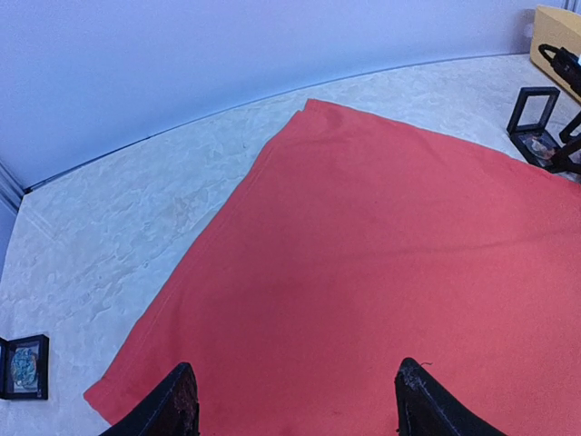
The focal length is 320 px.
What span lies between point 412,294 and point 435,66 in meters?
0.399

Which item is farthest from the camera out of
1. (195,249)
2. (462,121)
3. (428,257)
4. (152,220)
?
(462,121)

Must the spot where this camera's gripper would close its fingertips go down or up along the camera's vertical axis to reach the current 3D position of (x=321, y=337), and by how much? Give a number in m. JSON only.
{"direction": "down", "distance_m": 0.040}

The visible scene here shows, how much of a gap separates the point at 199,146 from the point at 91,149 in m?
0.208

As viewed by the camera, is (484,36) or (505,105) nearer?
(505,105)

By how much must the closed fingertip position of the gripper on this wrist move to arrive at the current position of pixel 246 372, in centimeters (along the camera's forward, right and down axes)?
(12.9, -3.5, 6.6)

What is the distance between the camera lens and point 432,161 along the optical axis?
1.065 feet

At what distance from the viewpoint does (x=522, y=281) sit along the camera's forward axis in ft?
0.754

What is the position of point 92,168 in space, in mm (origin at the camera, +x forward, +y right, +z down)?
(409, -295, -74)

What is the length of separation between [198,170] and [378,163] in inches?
8.10

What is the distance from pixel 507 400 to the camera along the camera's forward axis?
177mm

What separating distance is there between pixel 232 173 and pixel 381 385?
10.33 inches

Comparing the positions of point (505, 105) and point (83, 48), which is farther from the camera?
point (505, 105)

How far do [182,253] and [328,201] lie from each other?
15.0cm

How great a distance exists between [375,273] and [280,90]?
33.2cm

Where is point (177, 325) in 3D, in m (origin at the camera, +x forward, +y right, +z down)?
(0.253, -0.098, 0.092)

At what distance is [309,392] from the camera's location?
0.210 m

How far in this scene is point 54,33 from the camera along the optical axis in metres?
0.284

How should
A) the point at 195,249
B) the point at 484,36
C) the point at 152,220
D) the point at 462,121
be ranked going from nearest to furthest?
the point at 195,249
the point at 152,220
the point at 462,121
the point at 484,36

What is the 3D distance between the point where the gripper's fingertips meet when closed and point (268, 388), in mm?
143

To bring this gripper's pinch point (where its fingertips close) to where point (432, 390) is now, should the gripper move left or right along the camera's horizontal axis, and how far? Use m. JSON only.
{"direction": "right", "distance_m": 0.035}

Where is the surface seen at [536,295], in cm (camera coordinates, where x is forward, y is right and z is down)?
(21.9, 21.6, 6.8)

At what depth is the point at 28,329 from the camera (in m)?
0.263

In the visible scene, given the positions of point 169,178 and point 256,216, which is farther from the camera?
point 169,178

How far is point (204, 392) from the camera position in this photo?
217 mm

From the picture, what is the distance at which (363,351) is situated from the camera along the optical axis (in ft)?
0.731

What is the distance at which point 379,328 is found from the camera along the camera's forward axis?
0.231m
